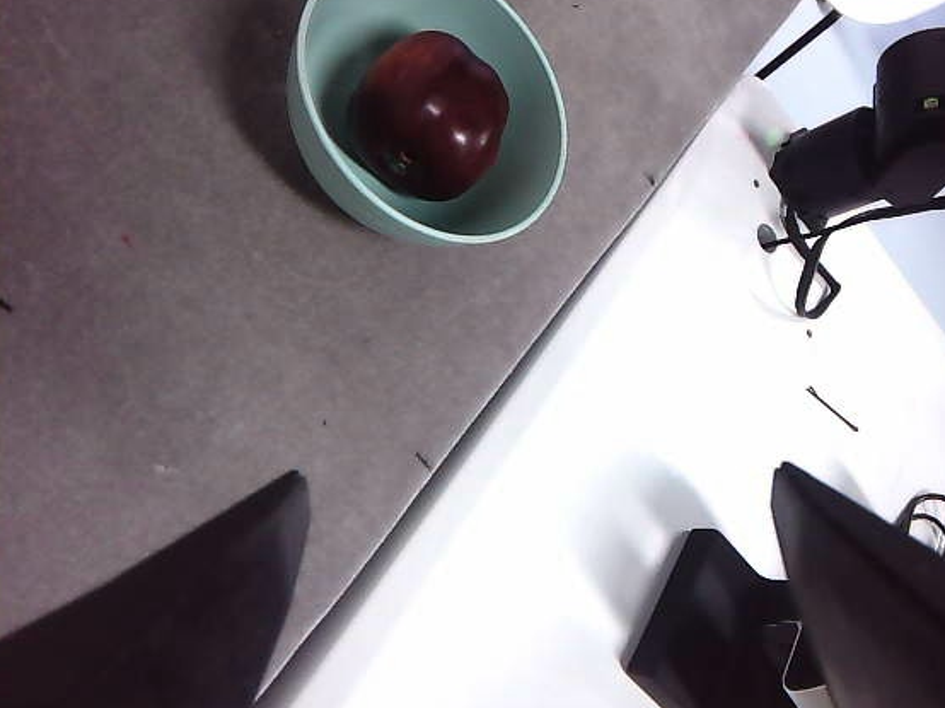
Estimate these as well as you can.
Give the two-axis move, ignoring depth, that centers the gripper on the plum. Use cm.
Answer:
4.5 to the left, 3.3 up
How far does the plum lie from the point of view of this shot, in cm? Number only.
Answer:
30.7
